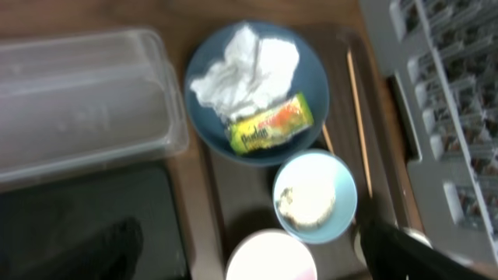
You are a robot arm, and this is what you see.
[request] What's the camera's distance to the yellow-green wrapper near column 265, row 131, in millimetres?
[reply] Approximately 373 mm.
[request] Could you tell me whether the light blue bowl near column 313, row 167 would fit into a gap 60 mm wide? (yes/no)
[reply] No.
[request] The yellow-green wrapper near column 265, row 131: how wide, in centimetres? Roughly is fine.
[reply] Approximately 5 cm.
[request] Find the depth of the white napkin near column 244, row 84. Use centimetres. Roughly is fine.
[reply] Approximately 37 cm.
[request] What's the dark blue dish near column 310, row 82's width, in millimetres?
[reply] Approximately 202 mm.
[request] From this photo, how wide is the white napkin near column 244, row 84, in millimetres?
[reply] Approximately 145 mm.
